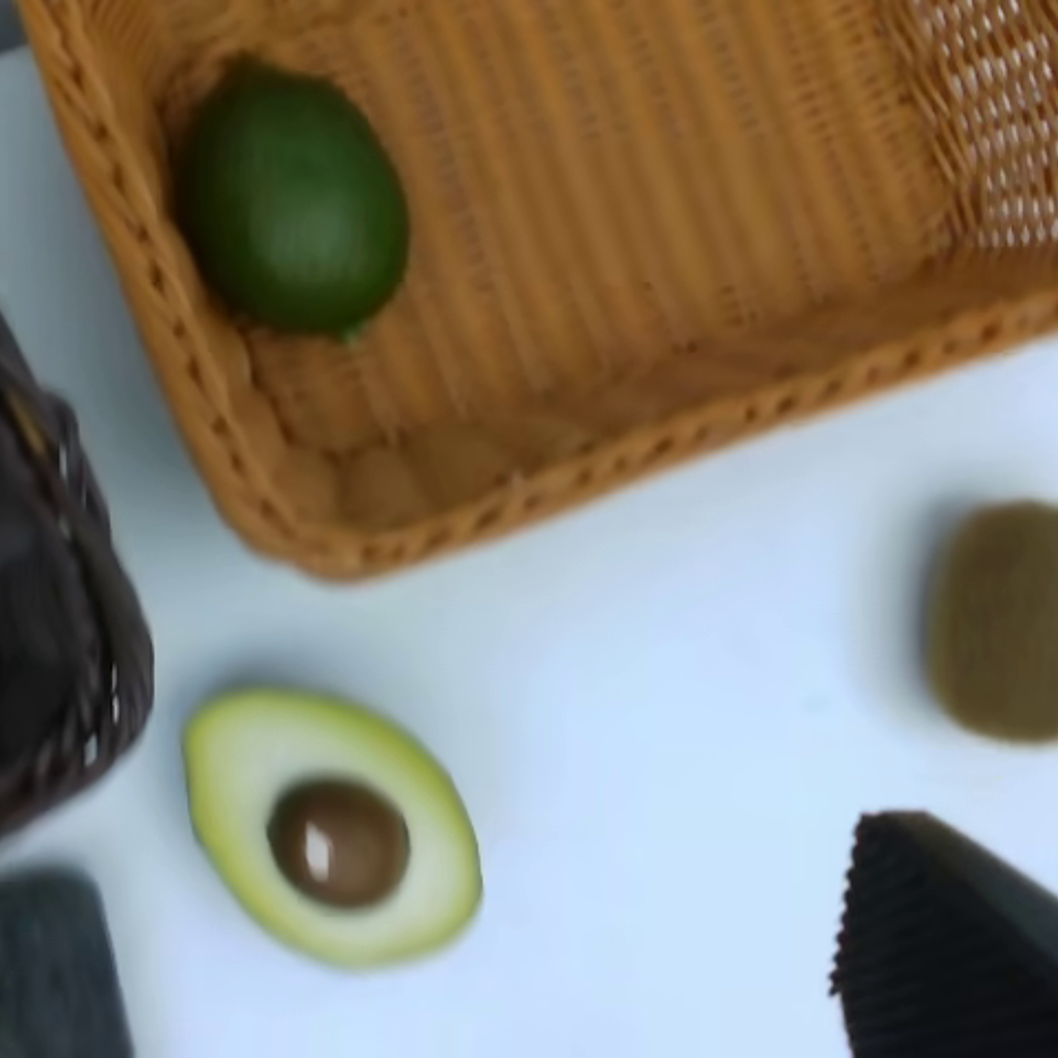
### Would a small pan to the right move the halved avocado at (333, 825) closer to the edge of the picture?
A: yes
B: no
A

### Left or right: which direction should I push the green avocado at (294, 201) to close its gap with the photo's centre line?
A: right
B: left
A

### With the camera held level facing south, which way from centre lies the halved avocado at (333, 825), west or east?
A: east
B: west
A

